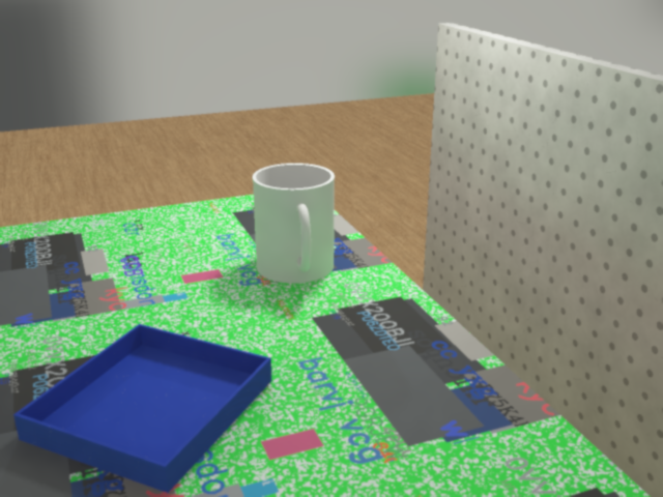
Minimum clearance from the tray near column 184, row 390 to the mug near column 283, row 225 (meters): 0.150
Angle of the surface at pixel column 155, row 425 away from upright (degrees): 90
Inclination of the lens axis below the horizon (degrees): 24
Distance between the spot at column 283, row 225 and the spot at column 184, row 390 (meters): 0.228
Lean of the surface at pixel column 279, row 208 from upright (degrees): 0
